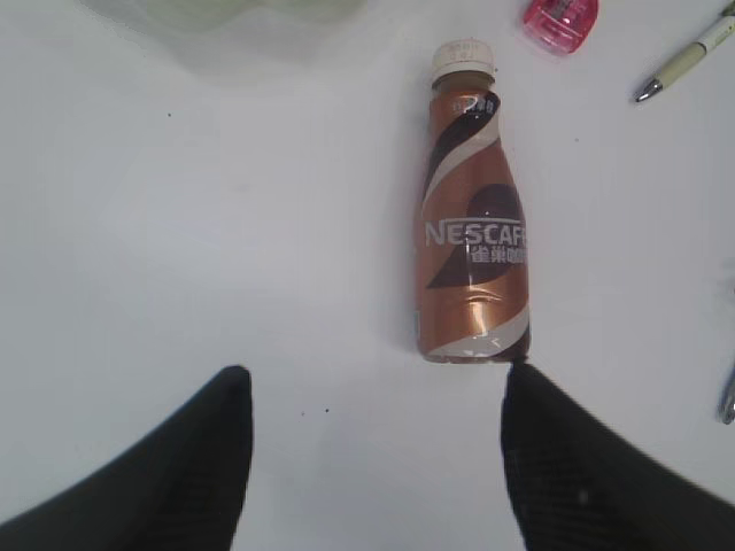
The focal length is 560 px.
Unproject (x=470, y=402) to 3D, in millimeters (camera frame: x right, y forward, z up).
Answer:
(58, 318, -82)

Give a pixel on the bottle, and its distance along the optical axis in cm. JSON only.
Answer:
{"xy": [473, 229], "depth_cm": 26.8}

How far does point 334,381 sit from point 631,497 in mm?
243

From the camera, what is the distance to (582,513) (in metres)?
0.08

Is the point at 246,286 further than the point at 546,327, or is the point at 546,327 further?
the point at 546,327

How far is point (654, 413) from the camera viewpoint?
13.24 inches

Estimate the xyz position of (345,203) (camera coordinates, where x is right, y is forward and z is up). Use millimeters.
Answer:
(-12, 314, 30)

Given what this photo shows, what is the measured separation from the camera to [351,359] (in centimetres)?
30.9

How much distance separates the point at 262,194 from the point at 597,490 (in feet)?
0.84

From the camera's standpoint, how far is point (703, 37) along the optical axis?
0.35m

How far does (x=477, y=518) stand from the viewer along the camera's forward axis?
12.38 inches

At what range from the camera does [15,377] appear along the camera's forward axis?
11.09 inches

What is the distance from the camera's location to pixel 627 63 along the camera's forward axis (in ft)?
1.14

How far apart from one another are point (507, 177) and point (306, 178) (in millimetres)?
108

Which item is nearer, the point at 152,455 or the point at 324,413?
the point at 152,455

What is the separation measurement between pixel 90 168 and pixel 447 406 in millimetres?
229

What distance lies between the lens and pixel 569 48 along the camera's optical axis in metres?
0.34

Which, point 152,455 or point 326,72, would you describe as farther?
point 326,72
